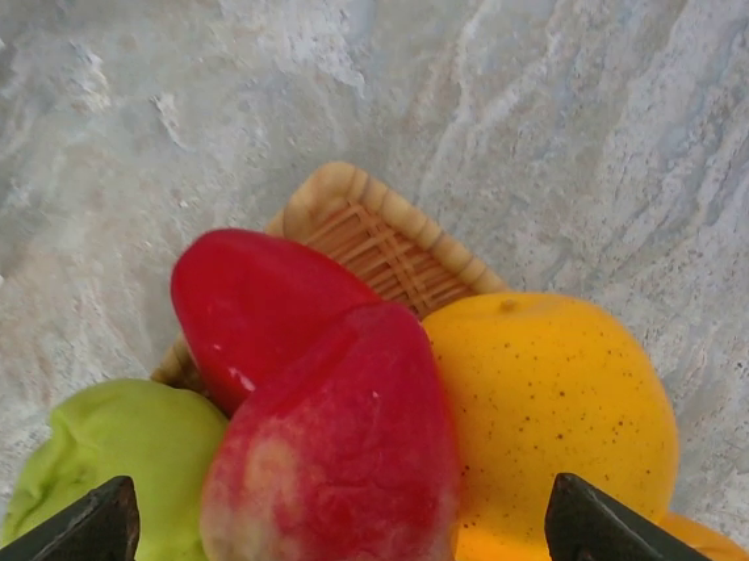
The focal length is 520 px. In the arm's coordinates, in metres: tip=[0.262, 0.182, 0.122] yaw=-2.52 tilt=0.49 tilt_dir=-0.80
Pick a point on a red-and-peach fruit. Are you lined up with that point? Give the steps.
Red-and-peach fruit: at (329, 460)
Going straight down, the gripper lands at: (345, 500)
Offset right in the picture ≈ -0.003 m
Offset up in the picture ≈ 0.007 m
Picture right, in the arm's axes = (cos(yaw), sin(yaw)) = (cos(-2.52), sin(-2.52)) = (-0.813, -0.582)
Picture up, in the arm's axes = (-sin(yaw), cos(yaw)) = (0.582, -0.813)
Move = offset right × picture right + offset up × picture up = -0.003 × (-0.813, -0.582) + 0.007 × (0.582, -0.813) = (0.007, -0.004) m
Target = tip + move = (0.262, 0.182) + (0.007, -0.004) = (0.269, 0.178) m
Distance to move = √(0.007² + (-0.004)²) = 0.008 m
Lined up (within 0.02 m)? 0.008 < 0.02, so yes
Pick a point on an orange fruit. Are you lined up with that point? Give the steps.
Orange fruit: at (552, 407)
Going straight down, the gripper lands at: (345, 500)
Offset right in the picture ≈ 0.047 m
Offset up in the picture ≈ 0.013 m
Picture right, in the arm's axes = (cos(yaw), sin(yaw)) = (cos(-2.52), sin(-2.52)) = (-0.813, -0.582)
Picture up, in the arm's axes = (-sin(yaw), cos(yaw)) = (0.582, -0.813)
Move = offset right × picture right + offset up × picture up = 0.047 × (-0.813, -0.582) + 0.013 × (0.582, -0.813) = (-0.031, -0.038) m
Target = tip + move = (0.262, 0.182) + (-0.031, -0.038) = (0.231, 0.144) m
Distance to move = √((-0.031)² + (-0.038)²) = 0.049 m
Lined up (within 0.02 m)? 0.049 ≥ 0.02, so no
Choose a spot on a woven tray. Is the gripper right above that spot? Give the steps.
Woven tray: at (355, 197)
Going straight down, the gripper lands at: (345, 500)
Offset right in the picture ≈ -0.001 m
Offset up in the picture ≈ 0.076 m
Picture right, in the arm's axes = (cos(yaw), sin(yaw)) = (cos(-2.52), sin(-2.52)) = (-0.813, -0.582)
Picture up, in the arm's axes = (-sin(yaw), cos(yaw)) = (0.582, -0.813)
Move = offset right × picture right + offset up × picture up = -0.001 × (-0.813, -0.582) + 0.076 × (0.582, -0.813) = (0.045, -0.061) m
Target = tip + move = (0.262, 0.182) + (0.045, -0.061) = (0.307, 0.121) m
Distance to move = √(0.045² + (-0.061)²) = 0.076 m
Lined up (within 0.02 m)? 0.076 ≥ 0.02, so no
